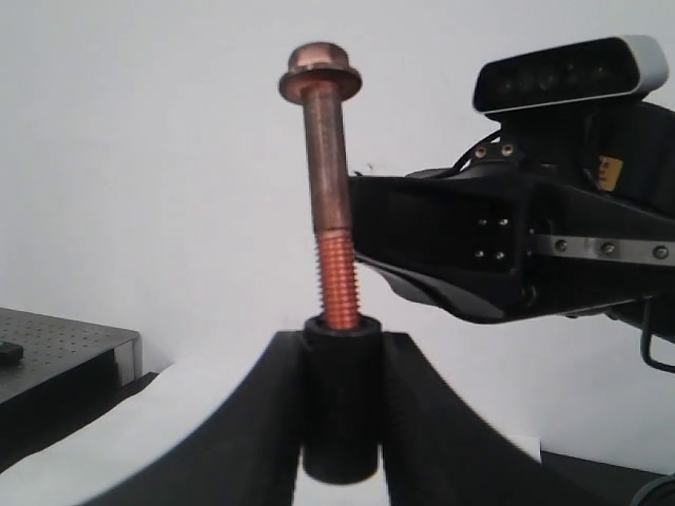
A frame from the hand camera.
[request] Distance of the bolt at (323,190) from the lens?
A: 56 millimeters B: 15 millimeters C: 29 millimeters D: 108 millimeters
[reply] D
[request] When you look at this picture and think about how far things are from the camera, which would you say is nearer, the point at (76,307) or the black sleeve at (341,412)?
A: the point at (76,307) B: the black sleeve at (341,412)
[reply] B
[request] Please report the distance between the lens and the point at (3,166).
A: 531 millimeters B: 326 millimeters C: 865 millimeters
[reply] C
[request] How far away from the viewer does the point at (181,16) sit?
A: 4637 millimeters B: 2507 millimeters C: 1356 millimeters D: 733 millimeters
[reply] D
